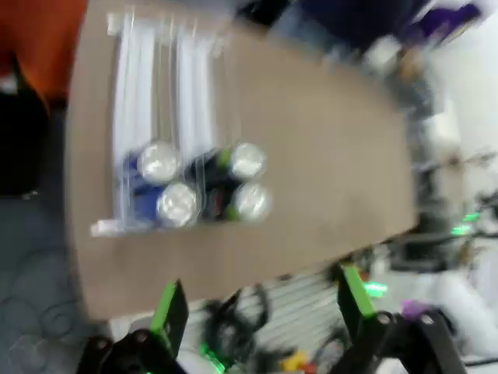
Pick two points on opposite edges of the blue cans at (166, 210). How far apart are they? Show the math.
Real size ~ 4.7 cm
Edge pixels: (166, 185), (166, 227)
Size in pixels = 227 - 185 = 42 px
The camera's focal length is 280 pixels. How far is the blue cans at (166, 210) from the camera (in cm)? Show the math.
Distance from the camera = focal length * real size / size in pixels = 280 * 4.7 / 42 = 31.3 cm
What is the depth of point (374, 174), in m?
0.880
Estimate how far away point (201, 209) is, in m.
0.469
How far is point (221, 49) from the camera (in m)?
0.542
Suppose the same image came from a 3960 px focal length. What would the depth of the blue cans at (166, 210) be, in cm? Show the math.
Distance from the camera = focal length * real size / size in pixels = 3960 * 4.7 / 42 = 443.1 cm
